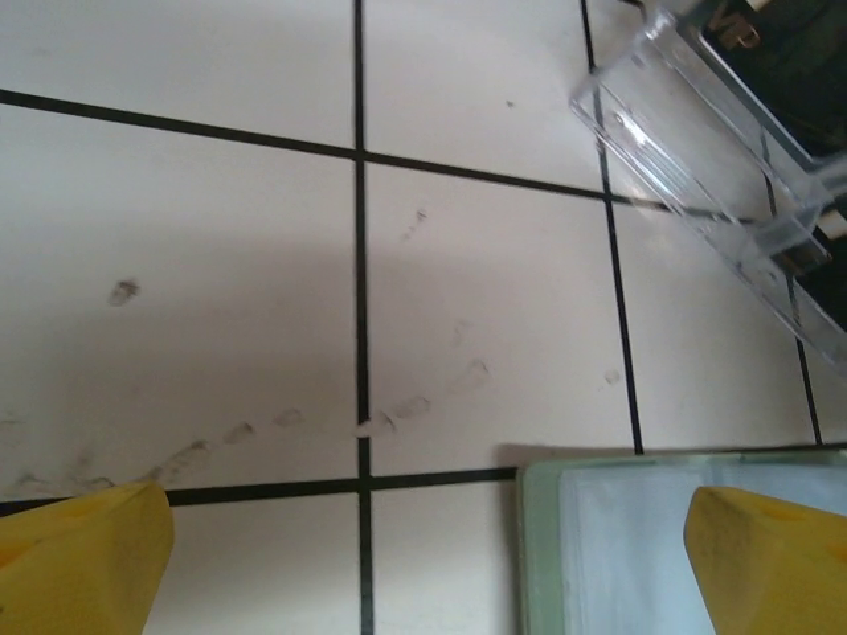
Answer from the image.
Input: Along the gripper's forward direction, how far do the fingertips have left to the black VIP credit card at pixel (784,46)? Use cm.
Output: 14.4 cm.
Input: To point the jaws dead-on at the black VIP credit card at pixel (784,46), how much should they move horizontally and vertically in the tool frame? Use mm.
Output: It's 129 mm right and 78 mm up in the gripper's frame.
